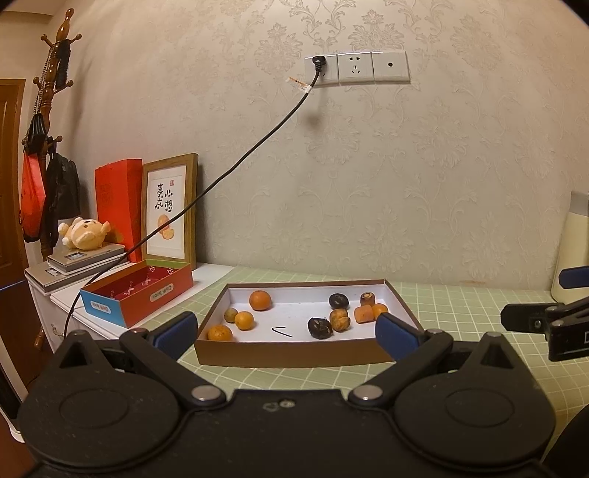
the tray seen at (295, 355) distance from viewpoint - 13.9 inches
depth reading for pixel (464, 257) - 22.8 inches
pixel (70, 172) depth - 37.3 inches
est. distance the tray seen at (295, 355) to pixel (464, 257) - 19.5 inches
